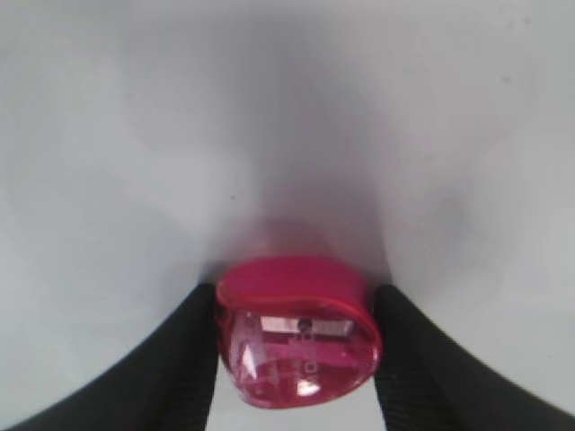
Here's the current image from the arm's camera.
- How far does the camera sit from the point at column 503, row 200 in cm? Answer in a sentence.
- The range from the camera to the point at column 503, row 200 is 10.8 centimetres.
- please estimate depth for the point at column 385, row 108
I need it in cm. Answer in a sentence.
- The camera sees the point at column 385, row 108 at a depth of 9.7 centimetres.
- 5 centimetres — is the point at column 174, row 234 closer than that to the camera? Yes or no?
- no
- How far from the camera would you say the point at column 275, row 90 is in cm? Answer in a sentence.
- Along the camera's viewing axis, the point at column 275, row 90 is 9.4 centimetres out.
